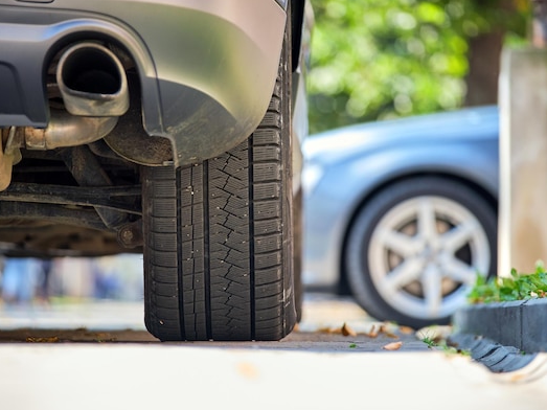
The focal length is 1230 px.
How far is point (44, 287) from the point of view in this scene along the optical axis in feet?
58.6

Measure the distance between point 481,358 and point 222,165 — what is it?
3.82ft

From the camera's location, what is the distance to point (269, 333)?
3920mm

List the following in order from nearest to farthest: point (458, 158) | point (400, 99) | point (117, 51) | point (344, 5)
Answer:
point (117, 51) → point (458, 158) → point (344, 5) → point (400, 99)

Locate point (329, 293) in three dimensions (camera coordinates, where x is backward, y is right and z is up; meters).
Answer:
(-8.15, 0.38, -0.59)

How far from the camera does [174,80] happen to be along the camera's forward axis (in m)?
3.34

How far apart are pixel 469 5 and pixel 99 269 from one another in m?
9.47

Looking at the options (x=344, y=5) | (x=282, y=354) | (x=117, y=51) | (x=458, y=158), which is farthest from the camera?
(x=344, y=5)

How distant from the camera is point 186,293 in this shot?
3.85m

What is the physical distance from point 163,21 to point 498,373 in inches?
52.3

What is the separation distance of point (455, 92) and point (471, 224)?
34.2 feet

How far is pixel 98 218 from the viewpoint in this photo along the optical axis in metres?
4.15

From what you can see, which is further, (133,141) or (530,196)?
(530,196)

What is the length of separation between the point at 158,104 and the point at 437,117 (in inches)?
210

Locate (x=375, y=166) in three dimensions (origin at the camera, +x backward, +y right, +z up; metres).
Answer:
(-8.02, 0.67, 0.25)

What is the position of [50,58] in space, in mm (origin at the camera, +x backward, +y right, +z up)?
(-3225, -587, 387)

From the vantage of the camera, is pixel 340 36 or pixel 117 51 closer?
pixel 117 51

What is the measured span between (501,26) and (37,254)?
8.86m

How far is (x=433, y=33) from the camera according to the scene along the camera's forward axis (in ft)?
49.0

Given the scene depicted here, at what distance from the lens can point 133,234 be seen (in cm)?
410

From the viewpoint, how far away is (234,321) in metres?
3.87

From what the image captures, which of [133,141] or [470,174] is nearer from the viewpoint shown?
[133,141]

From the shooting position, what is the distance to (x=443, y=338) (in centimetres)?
628
